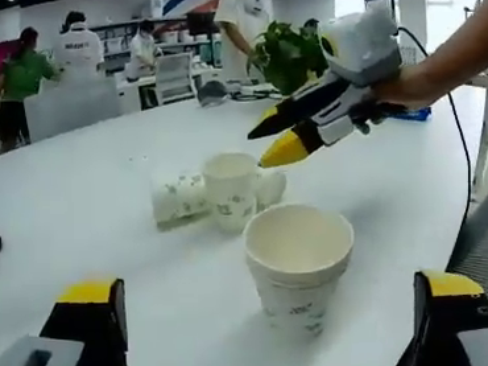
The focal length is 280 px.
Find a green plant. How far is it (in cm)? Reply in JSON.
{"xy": [289, 57], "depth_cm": 80.6}
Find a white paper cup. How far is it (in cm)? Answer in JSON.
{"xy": [297, 245], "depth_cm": 20.6}
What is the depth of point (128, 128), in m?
0.89
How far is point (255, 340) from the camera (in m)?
0.20
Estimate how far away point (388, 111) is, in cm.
27.8
